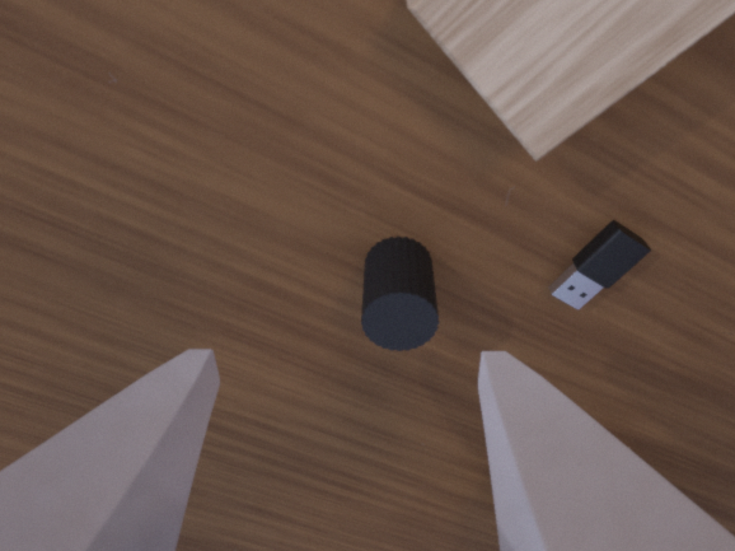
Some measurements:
[request] What's the depth of point column 200, row 4 in this frame in centimetres?
[reply] 13.3
[request] Give an estimate of the distance between the cap at column 399, row 294 and the plug at column 599, row 265. Measure in centimetres.
[reply] 6.6
[request] Which of point column 314, row 293 and the cap at column 399, row 294 is at the greater distance from the camera?
[reply] point column 314, row 293
[request] hey which is further back, the plug at column 599, row 265 or point column 436, row 392
[reply] point column 436, row 392
[request] Which is further off, point column 341, row 280 or point column 384, row 317?
[reply] point column 341, row 280
[request] Does the gap between the lens and point column 436, row 416 exceed 10 cm?
[reply] yes
